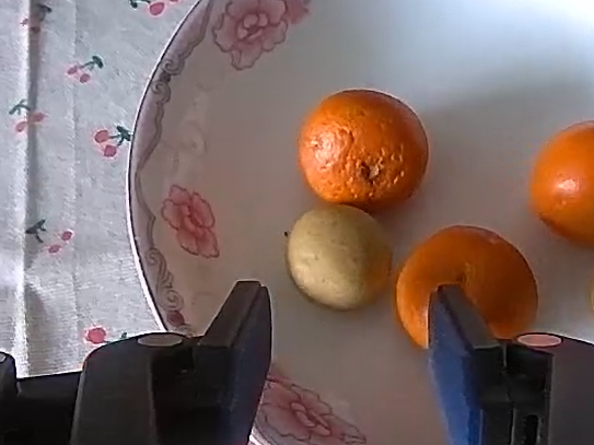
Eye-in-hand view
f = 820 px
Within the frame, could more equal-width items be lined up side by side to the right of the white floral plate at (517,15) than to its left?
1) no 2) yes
1) no
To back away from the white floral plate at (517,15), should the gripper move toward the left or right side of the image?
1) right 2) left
2) left
